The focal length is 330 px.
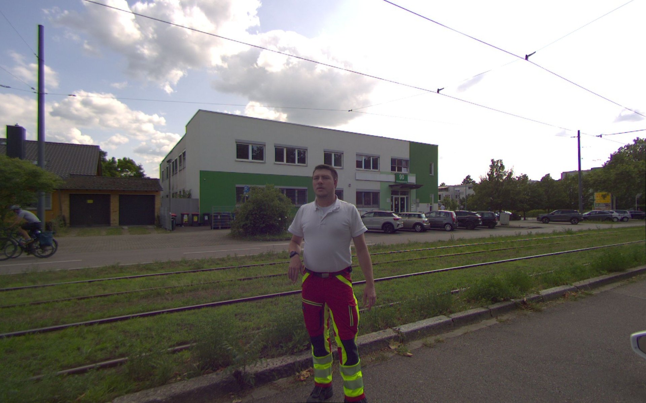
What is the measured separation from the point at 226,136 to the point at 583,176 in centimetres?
5029

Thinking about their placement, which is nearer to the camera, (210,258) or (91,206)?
(210,258)

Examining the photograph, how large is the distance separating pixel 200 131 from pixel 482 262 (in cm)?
2466

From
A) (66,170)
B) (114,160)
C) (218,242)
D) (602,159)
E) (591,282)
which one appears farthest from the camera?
(602,159)

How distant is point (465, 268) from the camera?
7.81 meters

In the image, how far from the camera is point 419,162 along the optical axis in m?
41.1

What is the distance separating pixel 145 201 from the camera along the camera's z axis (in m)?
25.5

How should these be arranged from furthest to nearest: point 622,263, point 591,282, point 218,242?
point 218,242 → point 622,263 → point 591,282

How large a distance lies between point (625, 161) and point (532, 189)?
13018 mm

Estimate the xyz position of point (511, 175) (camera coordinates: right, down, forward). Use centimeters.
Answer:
(2424, -355, 4327)

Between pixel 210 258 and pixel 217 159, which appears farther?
pixel 217 159

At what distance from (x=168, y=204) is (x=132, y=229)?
5804 mm

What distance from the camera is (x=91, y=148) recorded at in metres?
31.4

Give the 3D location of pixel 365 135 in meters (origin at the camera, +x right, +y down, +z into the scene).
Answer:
(4.41, -7.24, 36.65)

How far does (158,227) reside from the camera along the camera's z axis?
74.0 feet

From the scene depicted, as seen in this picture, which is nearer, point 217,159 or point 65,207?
point 65,207

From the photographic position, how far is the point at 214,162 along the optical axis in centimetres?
2789

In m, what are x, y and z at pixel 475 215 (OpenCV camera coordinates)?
(12.38, 0.94, 27.24)

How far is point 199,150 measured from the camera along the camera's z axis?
89.3ft

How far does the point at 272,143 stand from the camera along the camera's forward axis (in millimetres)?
30657

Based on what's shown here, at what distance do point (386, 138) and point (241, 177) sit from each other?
17.8 m

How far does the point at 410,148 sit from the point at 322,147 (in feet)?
41.6

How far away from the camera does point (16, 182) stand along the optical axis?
1344 centimetres
